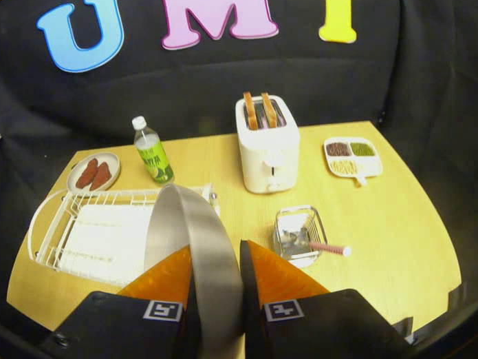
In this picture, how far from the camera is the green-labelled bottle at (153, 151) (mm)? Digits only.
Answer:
475
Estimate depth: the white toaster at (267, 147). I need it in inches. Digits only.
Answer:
15.7
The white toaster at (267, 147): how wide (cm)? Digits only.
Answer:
11.6
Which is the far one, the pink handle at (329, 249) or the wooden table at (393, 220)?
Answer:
wooden table
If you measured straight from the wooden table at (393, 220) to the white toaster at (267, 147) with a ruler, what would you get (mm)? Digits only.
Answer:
328
